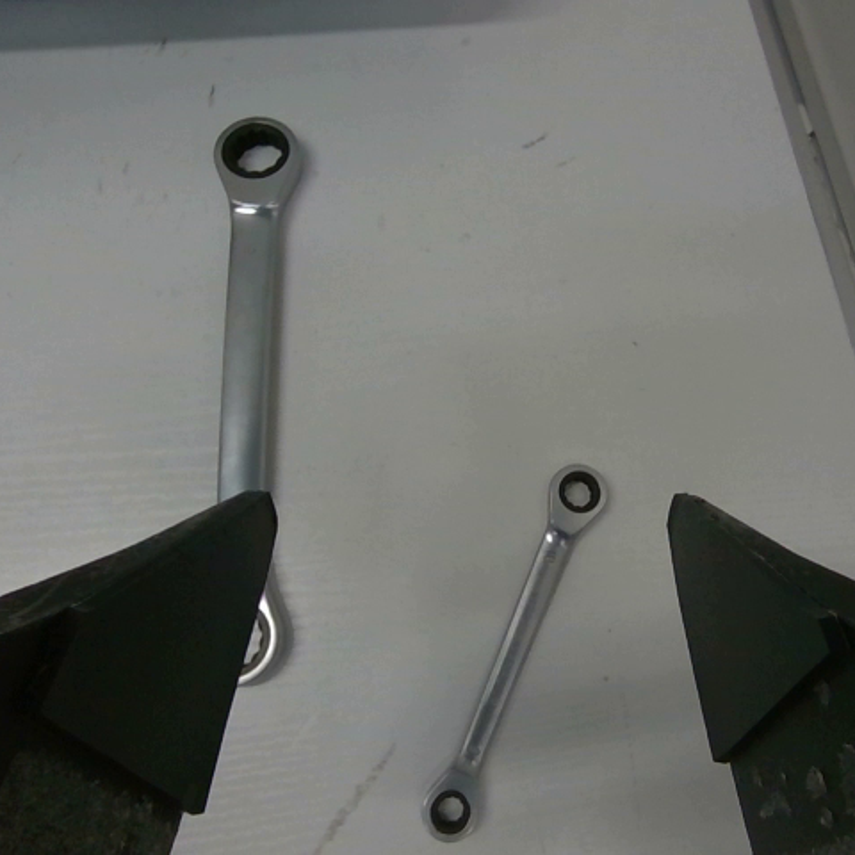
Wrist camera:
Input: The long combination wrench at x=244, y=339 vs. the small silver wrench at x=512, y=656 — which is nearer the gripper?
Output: small silver wrench
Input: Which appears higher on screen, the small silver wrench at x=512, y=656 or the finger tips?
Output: the finger tips
